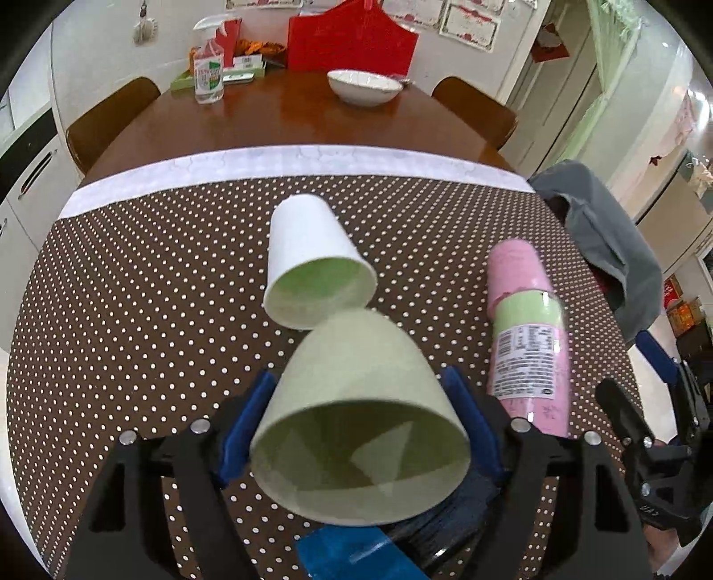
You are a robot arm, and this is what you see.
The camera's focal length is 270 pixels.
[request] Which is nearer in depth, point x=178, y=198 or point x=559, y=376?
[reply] Point x=559, y=376.
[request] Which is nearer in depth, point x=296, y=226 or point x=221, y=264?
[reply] Point x=296, y=226.
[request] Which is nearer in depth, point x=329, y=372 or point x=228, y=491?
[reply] Point x=329, y=372.
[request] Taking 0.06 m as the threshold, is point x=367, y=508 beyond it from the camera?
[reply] Yes.
